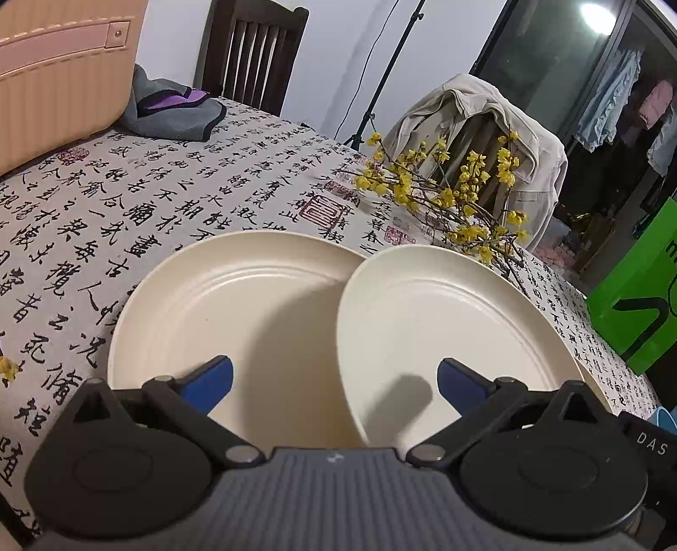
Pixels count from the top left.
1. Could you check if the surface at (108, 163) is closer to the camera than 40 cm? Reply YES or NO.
YES.
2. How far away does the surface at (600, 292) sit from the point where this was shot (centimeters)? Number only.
44.3
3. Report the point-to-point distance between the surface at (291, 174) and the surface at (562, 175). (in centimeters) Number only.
103.9
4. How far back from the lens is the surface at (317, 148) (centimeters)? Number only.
44.1
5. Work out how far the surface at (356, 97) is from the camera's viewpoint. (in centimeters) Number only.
143.3
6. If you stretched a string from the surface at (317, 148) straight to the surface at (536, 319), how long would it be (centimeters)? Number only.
36.5
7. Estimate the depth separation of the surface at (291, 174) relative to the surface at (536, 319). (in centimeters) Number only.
13.1
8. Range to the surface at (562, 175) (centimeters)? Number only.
89.3
